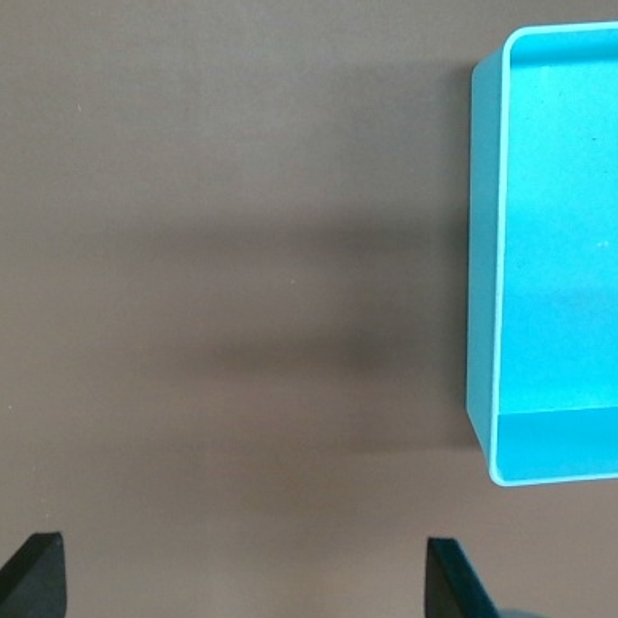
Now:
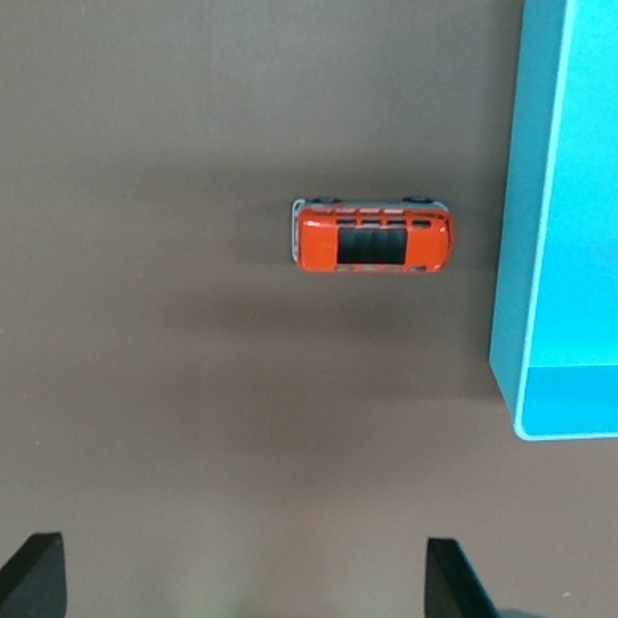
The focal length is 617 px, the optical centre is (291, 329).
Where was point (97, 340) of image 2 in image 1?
[96, 407]
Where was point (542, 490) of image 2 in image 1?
[536, 531]
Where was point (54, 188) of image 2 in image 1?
[52, 266]
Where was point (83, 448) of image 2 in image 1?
[85, 513]
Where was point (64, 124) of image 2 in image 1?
[60, 208]
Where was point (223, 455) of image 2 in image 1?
[221, 512]
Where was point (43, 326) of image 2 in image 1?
[44, 395]
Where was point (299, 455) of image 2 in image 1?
[295, 508]
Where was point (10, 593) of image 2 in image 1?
on the gripper
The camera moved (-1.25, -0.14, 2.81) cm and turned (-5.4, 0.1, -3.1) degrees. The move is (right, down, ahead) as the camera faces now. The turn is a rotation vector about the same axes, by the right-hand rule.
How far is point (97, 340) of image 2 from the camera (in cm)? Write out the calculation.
In image 1: (96, 407)
Lens distortion: small
Corrected for the turn = (96, 407) rotated by (5.4, -0.1, 3.1) degrees = (94, 338)
Shift in x = 94 - 97 = -3 px, too small to triangulate
Depth ≈ 53.8 cm
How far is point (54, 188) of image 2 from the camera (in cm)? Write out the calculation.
In image 1: (52, 266)
Lens distortion: small
Corrected for the turn = (52, 266) rotated by (5.4, -0.1, 3.1) degrees = (53, 193)
Shift in y = 193 - 188 = 5 px, too small to triangulate
Depth ≈ 48.7 cm
